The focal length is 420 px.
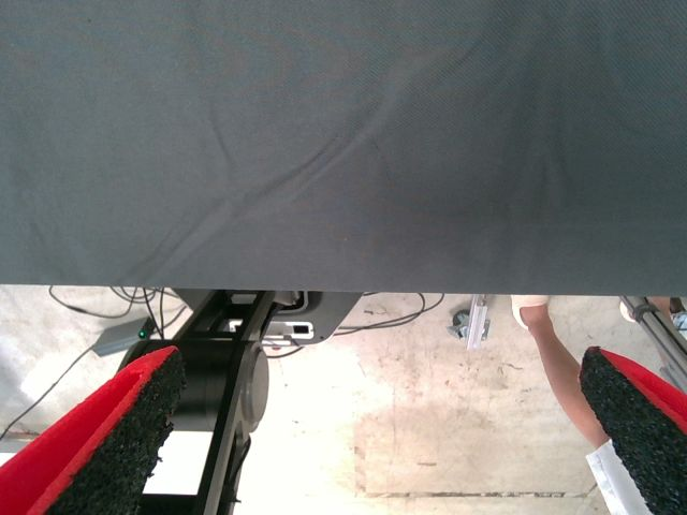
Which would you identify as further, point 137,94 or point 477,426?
point 477,426

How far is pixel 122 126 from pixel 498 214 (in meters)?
0.197

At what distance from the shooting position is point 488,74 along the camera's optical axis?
0.183 metres

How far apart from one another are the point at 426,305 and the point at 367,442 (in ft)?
3.078

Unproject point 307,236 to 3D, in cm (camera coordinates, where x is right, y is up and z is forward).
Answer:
(-2.2, 1.6, 23.5)

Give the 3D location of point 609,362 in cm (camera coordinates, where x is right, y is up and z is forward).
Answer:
(5.6, -2.1, 8.8)

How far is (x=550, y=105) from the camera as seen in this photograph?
19.1 cm

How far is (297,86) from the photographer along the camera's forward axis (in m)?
0.188

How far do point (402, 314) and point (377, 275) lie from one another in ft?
4.324

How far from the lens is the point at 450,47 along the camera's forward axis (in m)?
0.177

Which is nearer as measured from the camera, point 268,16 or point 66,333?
point 268,16

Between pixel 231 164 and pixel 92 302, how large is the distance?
159.8cm

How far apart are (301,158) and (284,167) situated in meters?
0.010

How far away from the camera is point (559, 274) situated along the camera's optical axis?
24.7 centimetres

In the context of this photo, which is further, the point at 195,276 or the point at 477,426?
the point at 477,426

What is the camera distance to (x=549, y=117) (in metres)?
0.194

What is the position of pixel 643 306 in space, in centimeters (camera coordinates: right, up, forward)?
(76.9, -10.6, 106.2)

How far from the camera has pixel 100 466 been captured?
6.6cm

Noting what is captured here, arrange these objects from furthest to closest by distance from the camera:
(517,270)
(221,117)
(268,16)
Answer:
(517,270), (221,117), (268,16)

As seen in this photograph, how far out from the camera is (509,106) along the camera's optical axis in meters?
0.191

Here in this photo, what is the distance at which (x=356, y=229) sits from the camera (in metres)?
0.232

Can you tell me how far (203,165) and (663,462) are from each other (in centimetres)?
20.8

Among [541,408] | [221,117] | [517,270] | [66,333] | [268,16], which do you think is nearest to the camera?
[268,16]
